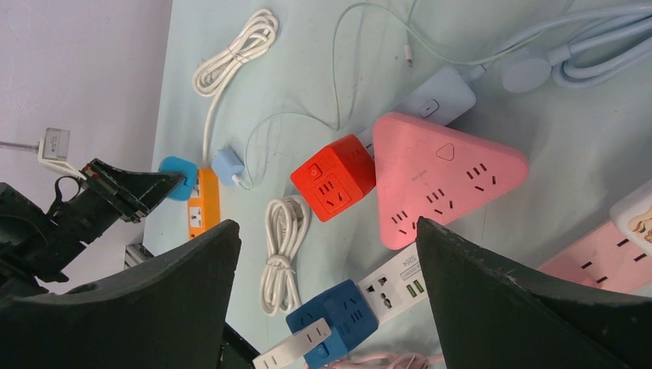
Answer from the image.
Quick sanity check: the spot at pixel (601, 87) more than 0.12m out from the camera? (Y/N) Y.
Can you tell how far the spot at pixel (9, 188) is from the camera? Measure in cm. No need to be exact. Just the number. 37
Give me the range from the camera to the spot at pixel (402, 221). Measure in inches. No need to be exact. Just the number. 13
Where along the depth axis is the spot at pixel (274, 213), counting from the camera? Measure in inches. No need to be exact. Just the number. 17
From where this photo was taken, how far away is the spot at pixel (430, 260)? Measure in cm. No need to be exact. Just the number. 13
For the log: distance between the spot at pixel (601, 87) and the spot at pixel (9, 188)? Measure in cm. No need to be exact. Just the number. 59
